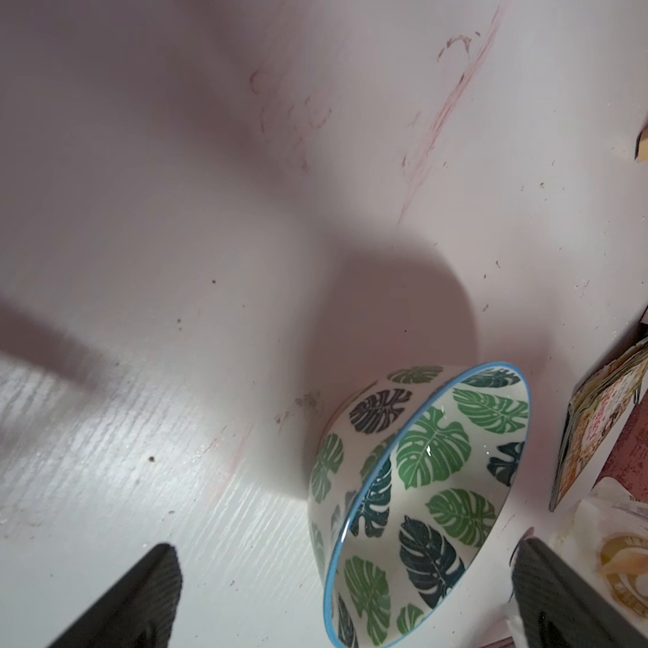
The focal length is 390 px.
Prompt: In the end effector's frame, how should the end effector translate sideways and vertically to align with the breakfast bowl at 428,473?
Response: right: 4.4 centimetres, down: 7.0 centimetres

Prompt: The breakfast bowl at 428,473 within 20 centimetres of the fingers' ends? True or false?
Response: true

